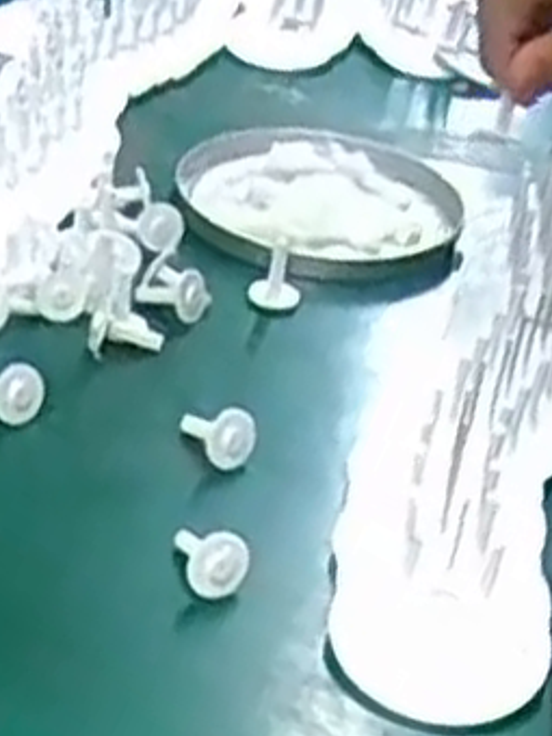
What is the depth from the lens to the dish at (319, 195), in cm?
69.3
